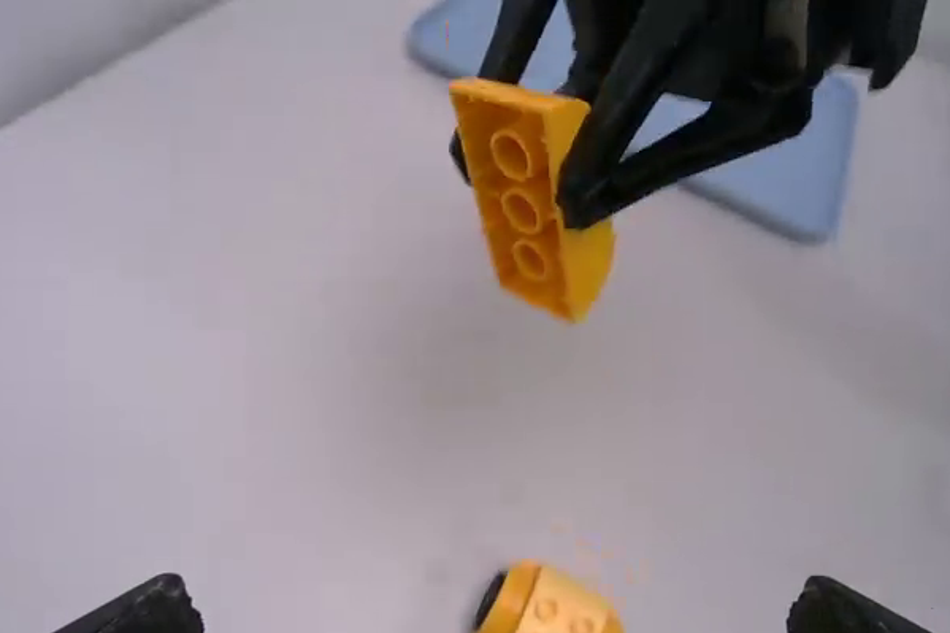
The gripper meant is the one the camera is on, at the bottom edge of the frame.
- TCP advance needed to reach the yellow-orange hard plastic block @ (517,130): 7.2 centimeters
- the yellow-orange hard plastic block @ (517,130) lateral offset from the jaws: right 0.6 centimeters
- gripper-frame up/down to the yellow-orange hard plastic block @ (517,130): up 6.4 centimeters
